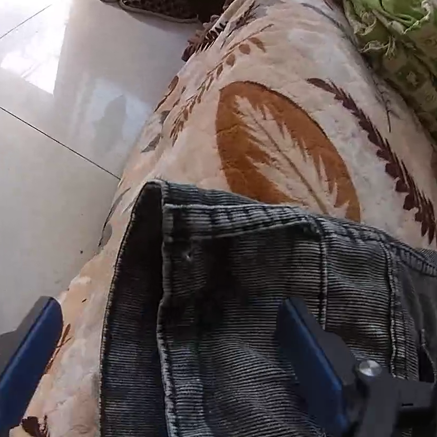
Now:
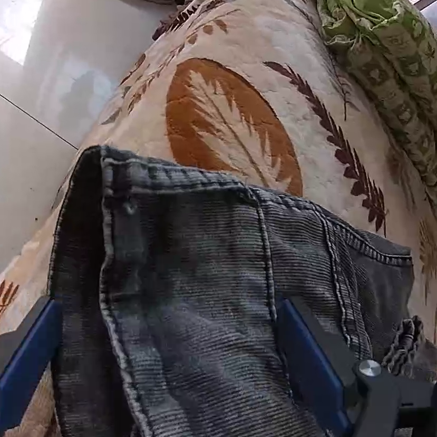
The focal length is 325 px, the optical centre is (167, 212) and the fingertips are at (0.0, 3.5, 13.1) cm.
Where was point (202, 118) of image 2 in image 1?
[256, 148]
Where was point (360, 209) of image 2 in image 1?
[413, 223]
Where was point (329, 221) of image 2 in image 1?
[392, 247]
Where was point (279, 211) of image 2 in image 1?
[343, 244]
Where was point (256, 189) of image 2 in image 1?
[319, 220]
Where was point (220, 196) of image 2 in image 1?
[282, 233]
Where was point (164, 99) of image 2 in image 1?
[213, 129]
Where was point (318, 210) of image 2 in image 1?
[381, 238]
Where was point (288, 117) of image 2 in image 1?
[338, 137]
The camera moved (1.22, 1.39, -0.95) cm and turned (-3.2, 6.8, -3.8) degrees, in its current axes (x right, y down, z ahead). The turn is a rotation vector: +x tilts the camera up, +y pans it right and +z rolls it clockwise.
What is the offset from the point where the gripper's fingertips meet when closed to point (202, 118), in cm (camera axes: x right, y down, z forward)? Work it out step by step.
Match in image 1: (256, 148)
Lens distortion: too large to triangulate
Depth ≈ 21.4 cm
Right of the camera ≈ 2.4 cm
Down from the camera ≈ -6.4 cm
Offset = (right, down, depth) - fingertips = (2.4, -6.4, 21.4) - (0.0, 3.5, 13.1) = (2.4, -9.9, 8.3) cm
Between the fingers? no
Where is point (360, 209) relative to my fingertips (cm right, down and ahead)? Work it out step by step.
Match in image 1: (413, 223)
Lens distortion: too large to triangulate
Depth ≈ 27.5 cm
Right of the camera ≈ 18.7 cm
Down from the camera ≈ -0.3 cm
Offset = (right, down, depth) - fingertips = (18.7, -0.3, 27.5) - (0.0, 3.5, 13.1) = (18.7, -3.8, 14.4) cm
Between the fingers? no
